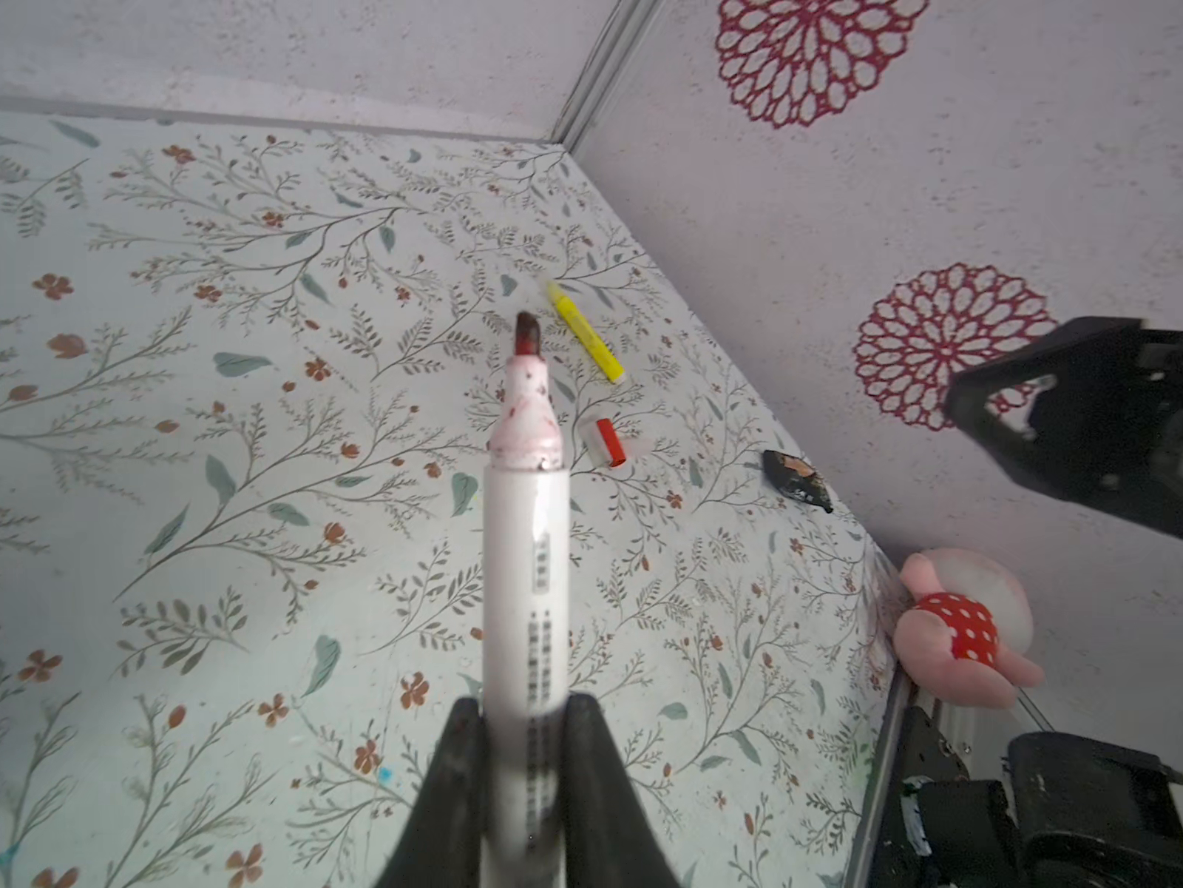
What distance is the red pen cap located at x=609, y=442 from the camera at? 42.8 cm
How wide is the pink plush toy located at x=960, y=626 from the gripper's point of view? 13.8 cm
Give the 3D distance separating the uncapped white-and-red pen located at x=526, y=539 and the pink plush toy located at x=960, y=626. 58.7 cm
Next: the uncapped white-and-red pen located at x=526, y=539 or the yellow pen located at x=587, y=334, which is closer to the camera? The uncapped white-and-red pen
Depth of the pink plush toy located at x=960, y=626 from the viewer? 47.2 cm
